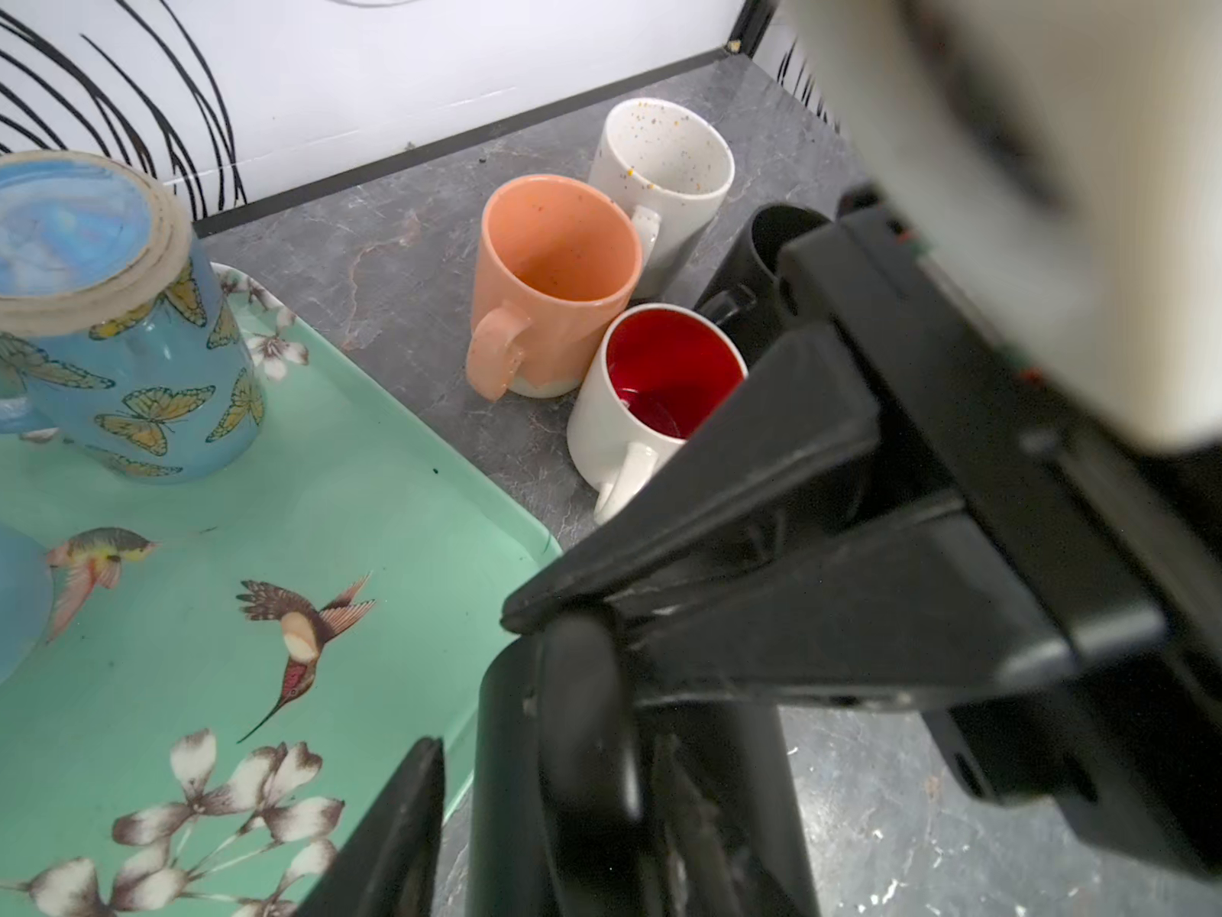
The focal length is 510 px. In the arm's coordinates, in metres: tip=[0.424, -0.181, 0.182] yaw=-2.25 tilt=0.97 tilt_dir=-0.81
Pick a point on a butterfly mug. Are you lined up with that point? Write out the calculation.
Butterfly mug: pixel (52, 250)
Going straight down, the gripper lands at: (543, 763)
Gap right in the picture ≈ -0.165 m
Gap up in the picture ≈ 0.149 m
Picture right, in the arm's axes = (cos(yaw), sin(yaw)) = (cos(-2.25), sin(-2.25)) = (-0.628, -0.778)
Picture up, in the arm's axes = (-sin(yaw), cos(yaw)) = (0.778, -0.628)
Move = gap right · picture right + gap up · picture up = -0.165 · (-0.628, -0.778) + 0.149 · (0.778, -0.628) = (0.220, 0.035) m
New position = tip + move = (0.424, -0.181) + (0.220, 0.035) = (0.644, -0.146) m
Length of the move = √(0.220² + 0.035²) = 0.223 m
Lined up (within 0.02 m)? 0.223 ≥ 0.02, so no
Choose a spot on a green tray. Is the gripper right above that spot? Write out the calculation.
Green tray: pixel (347, 498)
Going straight down, the gripper lands at: (543, 763)
Gap right in the picture ≈ -0.076 m
Gap up in the picture ≈ 0.120 m
Picture right, in the arm's axes = (cos(yaw), sin(yaw)) = (cos(-2.25), sin(-2.25)) = (-0.628, -0.778)
Picture up, in the arm's axes = (-sin(yaw), cos(yaw)) = (0.778, -0.628)
Move = gap right · picture right + gap up · picture up = -0.076 · (-0.628, -0.778) + 0.120 · (0.778, -0.628) = (0.141, -0.016) m
New position = tip + move = (0.424, -0.181) + (0.141, -0.016) = (0.565, -0.197) m
Length of the move = √(0.141² + (-0.016)²) = 0.142 m
Lined up (within 0.02 m)? 0.142 ≥ 0.02, so no
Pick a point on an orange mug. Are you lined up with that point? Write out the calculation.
Orange mug: pixel (561, 259)
Going straight down, the gripper lands at: (543, 763)
Gap right in the picture ≈ 0.034 m
Gap up in the picture ≈ 0.260 m
Picture right, in the arm's axes = (cos(yaw), sin(yaw)) = (cos(-2.25), sin(-2.25)) = (-0.628, -0.778)
Picture up, in the arm's axes = (-sin(yaw), cos(yaw)) = (0.778, -0.628)
Move = gap right · picture right + gap up · picture up = 0.034 · (-0.628, -0.778) + 0.260 · (0.778, -0.628) = (0.181, -0.190) m
New position = tip + move = (0.424, -0.181) + (0.181, -0.190) = (0.605, -0.371) m
Length of the move = √(0.181² + (-0.190)²) = 0.262 m
Lined up (within 0.02 m)? 0.262 ≥ 0.02, so no
